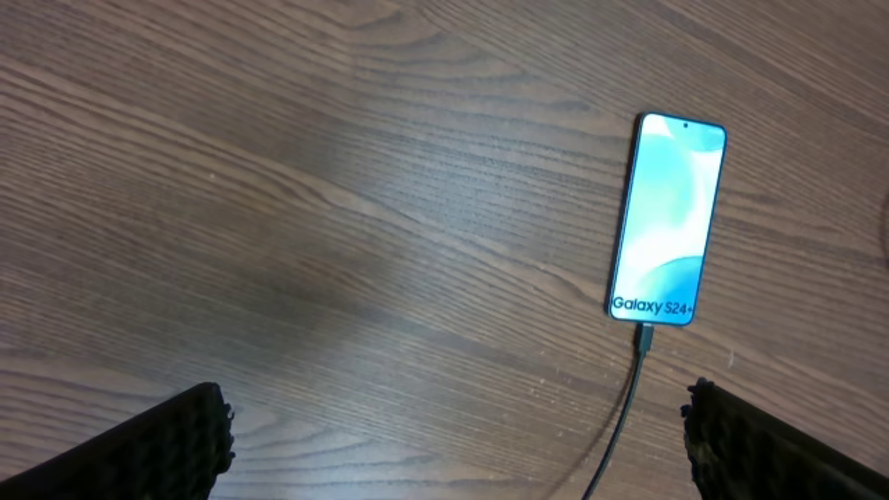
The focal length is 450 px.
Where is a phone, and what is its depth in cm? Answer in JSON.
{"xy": [681, 143], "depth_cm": 33.6}
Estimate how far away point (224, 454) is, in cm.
9.4
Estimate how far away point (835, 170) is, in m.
0.378
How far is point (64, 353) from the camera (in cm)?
27.9
